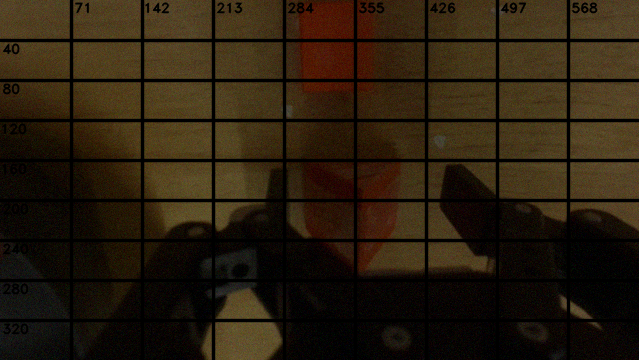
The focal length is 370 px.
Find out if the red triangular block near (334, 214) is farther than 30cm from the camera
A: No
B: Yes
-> A
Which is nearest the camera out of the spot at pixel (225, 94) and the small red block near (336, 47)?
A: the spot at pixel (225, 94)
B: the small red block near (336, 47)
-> B
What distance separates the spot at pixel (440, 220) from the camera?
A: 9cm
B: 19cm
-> B
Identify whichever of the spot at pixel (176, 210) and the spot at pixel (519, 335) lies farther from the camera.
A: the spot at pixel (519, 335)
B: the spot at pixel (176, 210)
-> B
